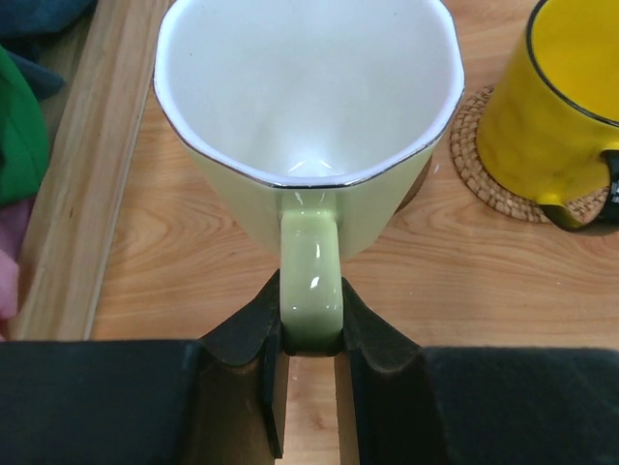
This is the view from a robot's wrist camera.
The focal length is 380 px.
The point at x=125, y=96 appears at a camera distance of 25.8 cm.
From where the picture was taken, the point at x=322, y=32 is about 13.8 cm away.
Seen from the camera, the point at x=213, y=253 lies at a depth of 24.3 cm.
Seen from the camera, the point at x=389, y=105 lies at a depth of 13.8 cm.
From the camera, the point at x=581, y=122 is more distant than the point at x=204, y=67 by 3.1 cm.
The 3D distance between the point at x=389, y=105 and the point at x=277, y=327 comes to 9.2 cm.
